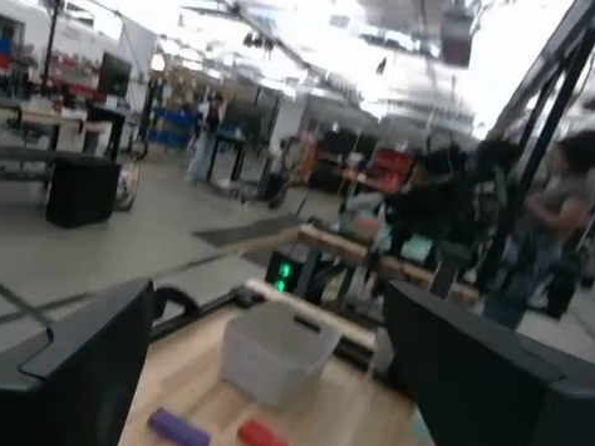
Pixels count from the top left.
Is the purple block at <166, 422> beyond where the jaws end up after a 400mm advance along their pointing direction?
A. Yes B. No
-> B. No
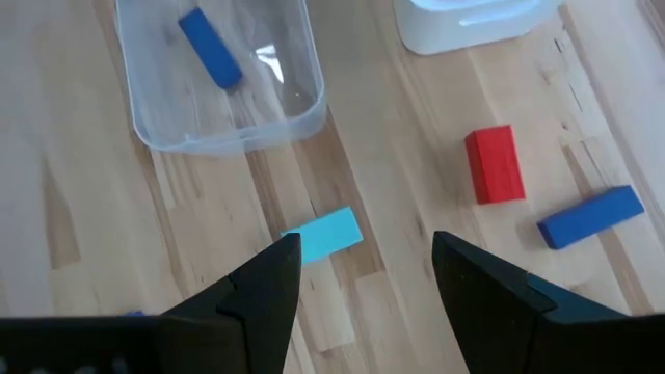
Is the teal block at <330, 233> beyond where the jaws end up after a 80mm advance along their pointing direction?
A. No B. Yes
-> B. Yes
